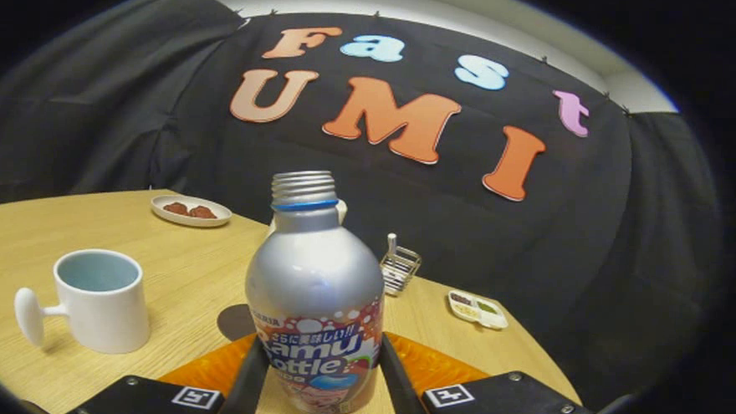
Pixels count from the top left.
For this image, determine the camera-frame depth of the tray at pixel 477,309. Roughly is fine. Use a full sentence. The distance between the lens and the tray at pixel 477,309 is 0.64 m.
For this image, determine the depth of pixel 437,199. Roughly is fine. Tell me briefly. The distance between the lens and pixel 437,199 is 0.84 m.
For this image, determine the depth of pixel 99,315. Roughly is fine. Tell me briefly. The distance between the lens and pixel 99,315 is 0.12 m.
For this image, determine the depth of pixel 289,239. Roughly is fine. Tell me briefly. The distance between the lens and pixel 289,239 is 0.11 m.
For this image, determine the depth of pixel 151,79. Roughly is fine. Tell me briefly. The distance between the lens and pixel 151,79 is 0.64 m.
